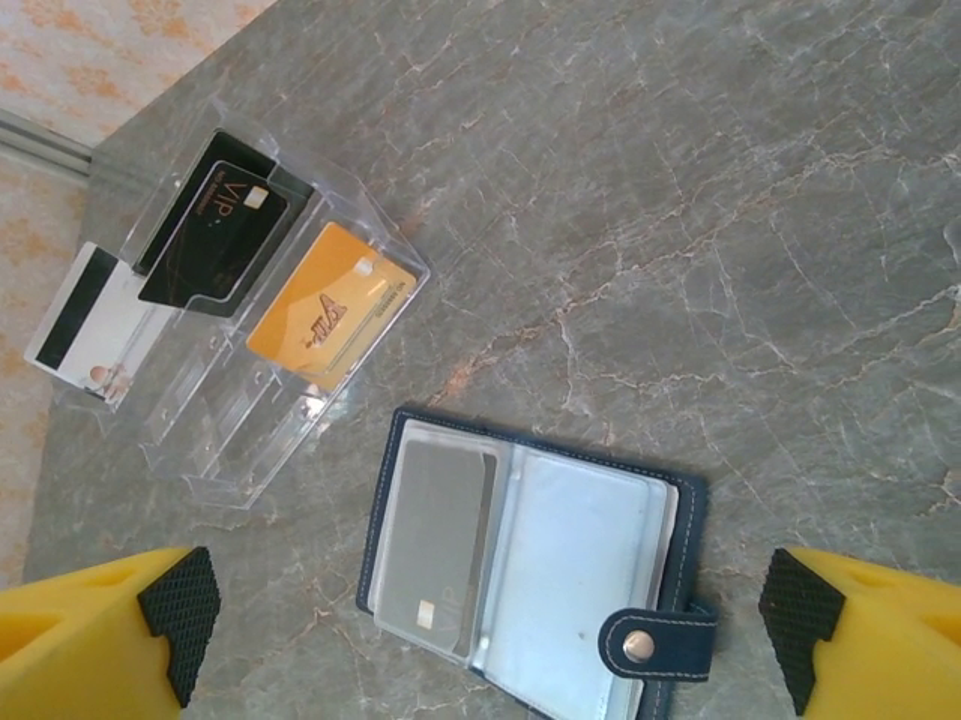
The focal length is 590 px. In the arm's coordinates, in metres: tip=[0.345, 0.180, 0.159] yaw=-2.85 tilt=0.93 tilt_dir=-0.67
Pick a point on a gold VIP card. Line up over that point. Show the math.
Gold VIP card: at (346, 291)
Going straight down, the gripper lands at: (736, 540)
Gap right in the image: about -0.177 m
Gap up in the image: about 0.123 m
Image right, in the arm's axes = (cos(yaw), sin(yaw)) = (cos(-2.85), sin(-2.85)) = (-0.958, -0.287)
Image up, in the arm's axes = (-sin(yaw), cos(yaw)) = (0.287, -0.958)
Move = gap right * image right + gap up * image up = -0.177 * (-0.958, -0.287) + 0.123 * (0.287, -0.958) = (0.205, -0.067) m
New position = tip + move = (0.345, 0.180) + (0.205, -0.067) = (0.550, 0.113) m
Distance to move = sqrt(0.205^2 + (-0.067)^2) = 0.216 m
Lined up to begin with (within 0.02 m)? 0.216 >= 0.02, so no
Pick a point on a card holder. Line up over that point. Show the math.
Card holder: at (545, 555)
Going straight down, the gripper lands at: (736, 540)
Gap right in the image: about -0.071 m
Gap up in the image: about -0.007 m
Image right, in the arm's axes = (cos(yaw), sin(yaw)) = (cos(-2.85), sin(-2.85)) = (-0.958, -0.287)
Image up, in the arm's axes = (-sin(yaw), cos(yaw)) = (0.287, -0.958)
Move = gap right * image right + gap up * image up = -0.071 * (-0.958, -0.287) + (-0.007) * (0.287, -0.958) = (0.066, 0.027) m
New position = tip + move = (0.345, 0.180) + (0.066, 0.027) = (0.411, 0.207) m
Distance to move = sqrt(0.066^2 + 0.027^2) = 0.071 m
Lined up to begin with (within 0.02 m)? 0.071 >= 0.02, so no
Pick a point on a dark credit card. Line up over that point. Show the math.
Dark credit card: at (204, 270)
Going straight down, the gripper lands at: (736, 540)
Gap right in the image: about -0.229 m
Gap up in the image: about 0.131 m
Image right, in the arm's axes = (cos(yaw), sin(yaw)) = (cos(-2.85), sin(-2.85)) = (-0.958, -0.287)
Image up, in the arm's axes = (-sin(yaw), cos(yaw)) = (0.287, -0.958)
Move = gap right * image right + gap up * image up = -0.229 * (-0.958, -0.287) + 0.131 * (0.287, -0.958) = (0.257, -0.060) m
New position = tip + move = (0.345, 0.180) + (0.257, -0.060) = (0.602, 0.120) m
Distance to move = sqrt(0.257^2 + (-0.060)^2) = 0.264 m
Lined up to begin with (within 0.02 m)? 0.264 >= 0.02, so no
